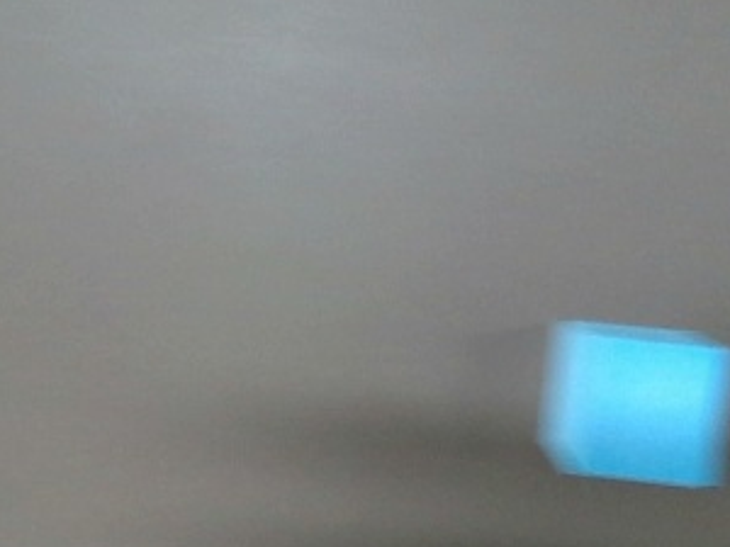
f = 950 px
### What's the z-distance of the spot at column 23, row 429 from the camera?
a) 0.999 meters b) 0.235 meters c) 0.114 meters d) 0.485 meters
d

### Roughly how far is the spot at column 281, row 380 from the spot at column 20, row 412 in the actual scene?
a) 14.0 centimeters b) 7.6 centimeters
a

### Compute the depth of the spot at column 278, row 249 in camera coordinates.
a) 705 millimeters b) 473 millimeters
b

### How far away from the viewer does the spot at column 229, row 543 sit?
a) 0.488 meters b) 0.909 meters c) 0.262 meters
a

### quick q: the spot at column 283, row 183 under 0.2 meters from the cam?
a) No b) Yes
a

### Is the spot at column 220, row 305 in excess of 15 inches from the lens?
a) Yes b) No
a

